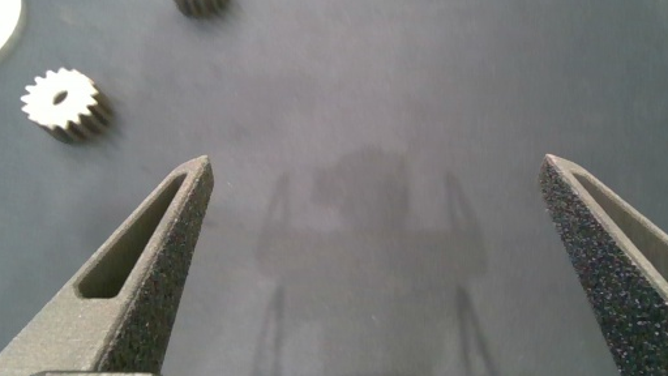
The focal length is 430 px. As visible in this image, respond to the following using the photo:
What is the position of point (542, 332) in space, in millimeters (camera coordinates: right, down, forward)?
(116, 80, 234)

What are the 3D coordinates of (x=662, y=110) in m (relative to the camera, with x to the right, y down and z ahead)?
(0.225, -0.053, 0.286)

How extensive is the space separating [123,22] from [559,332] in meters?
0.364

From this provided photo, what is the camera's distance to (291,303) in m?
0.241

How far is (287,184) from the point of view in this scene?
26.9cm

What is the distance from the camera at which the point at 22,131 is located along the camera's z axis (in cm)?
28.8

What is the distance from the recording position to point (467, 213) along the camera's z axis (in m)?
0.260

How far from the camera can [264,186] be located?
0.881 feet

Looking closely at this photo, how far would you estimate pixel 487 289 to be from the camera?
24.3 centimetres

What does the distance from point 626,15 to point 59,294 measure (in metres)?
0.392

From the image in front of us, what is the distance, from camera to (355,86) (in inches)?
11.66

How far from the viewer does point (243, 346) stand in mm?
232

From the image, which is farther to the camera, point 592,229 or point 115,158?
point 115,158

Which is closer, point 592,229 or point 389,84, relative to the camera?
point 592,229

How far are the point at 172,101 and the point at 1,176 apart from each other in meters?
0.118

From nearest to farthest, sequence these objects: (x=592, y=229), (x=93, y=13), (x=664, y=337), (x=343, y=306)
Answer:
(x=664, y=337) → (x=592, y=229) → (x=343, y=306) → (x=93, y=13)

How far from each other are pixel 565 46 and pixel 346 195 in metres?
0.199

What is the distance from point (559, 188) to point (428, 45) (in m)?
0.222

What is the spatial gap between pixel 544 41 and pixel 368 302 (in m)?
0.230

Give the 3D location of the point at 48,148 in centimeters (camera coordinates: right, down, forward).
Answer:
(-19.0, -2.7, 28.2)

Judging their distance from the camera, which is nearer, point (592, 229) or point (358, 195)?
point (592, 229)

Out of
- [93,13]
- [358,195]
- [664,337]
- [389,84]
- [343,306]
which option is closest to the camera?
[664,337]

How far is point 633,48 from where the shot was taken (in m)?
0.305
